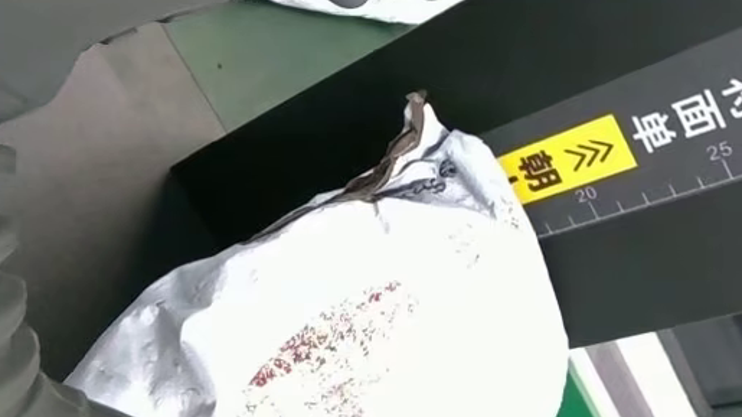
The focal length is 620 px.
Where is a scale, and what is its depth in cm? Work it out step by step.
Pixel: (713, 134)
Edge pixels: (679, 53), (730, 179)
Apparent size = √((730 - 679)² + (179 - 53)²) = 136 px
Physical size ≈ 4.1 cm
Distance = focal length · physical size / apparent size = 620 · 4.1 / 136 = 18.7 cm
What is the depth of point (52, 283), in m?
0.220
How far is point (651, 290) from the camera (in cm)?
20.5
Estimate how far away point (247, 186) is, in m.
0.264
